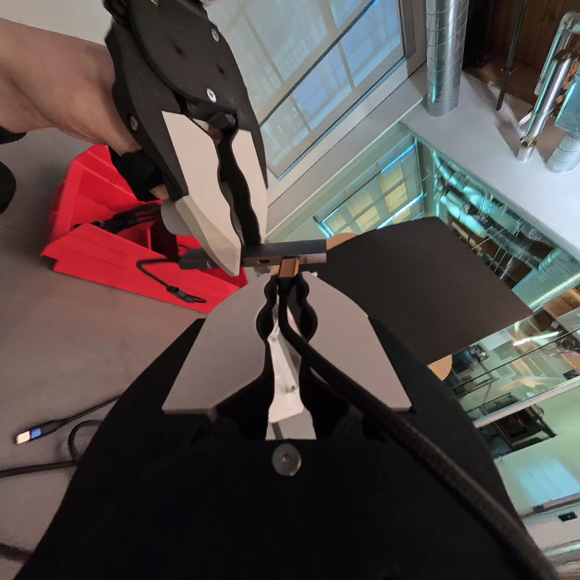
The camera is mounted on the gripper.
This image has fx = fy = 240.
the orange plug at column 288, row 266 to the red bin at column 110, row 251 straight line: 11.2 inches
depth gap the surface at column 299, row 126 vs the orange plug at column 288, row 266: 114.4 inches
camera depth of the red bin at column 110, row 251: 12.3 inches
the surface at column 109, row 124 vs the surface at column 216, row 404 closest: the surface at column 216, row 404
extra depth of the surface at column 557, row 404 over the surface at column 337, row 152: 23.3 inches
larger camera distance the surface at column 40, row 431 or the surface at column 417, row 61: the surface at column 417, row 61
